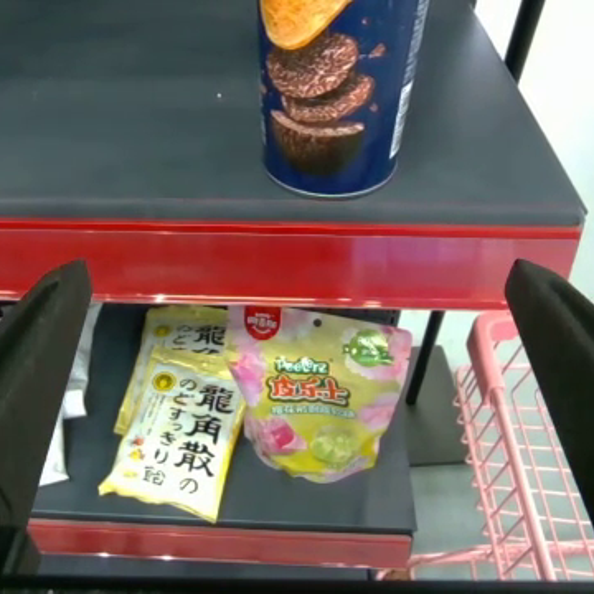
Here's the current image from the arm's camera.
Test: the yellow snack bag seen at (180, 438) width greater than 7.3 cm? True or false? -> true
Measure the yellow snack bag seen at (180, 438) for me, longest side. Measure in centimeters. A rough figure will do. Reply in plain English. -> Looks like 18 cm.
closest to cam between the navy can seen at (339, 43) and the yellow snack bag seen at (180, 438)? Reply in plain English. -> The navy can is closer to the camera.
